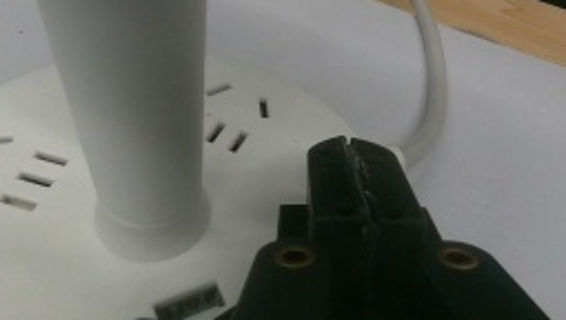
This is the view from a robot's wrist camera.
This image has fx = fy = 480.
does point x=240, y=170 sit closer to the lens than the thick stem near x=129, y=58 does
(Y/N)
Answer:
N
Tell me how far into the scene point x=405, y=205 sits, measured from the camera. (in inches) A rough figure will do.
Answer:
approx. 3 in
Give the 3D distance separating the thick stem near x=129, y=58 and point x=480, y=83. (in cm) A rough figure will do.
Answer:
approx. 17 cm
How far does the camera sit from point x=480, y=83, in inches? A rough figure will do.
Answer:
approx. 8 in
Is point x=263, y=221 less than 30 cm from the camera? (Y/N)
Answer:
Y
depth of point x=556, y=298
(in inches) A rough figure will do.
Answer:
approx. 6 in
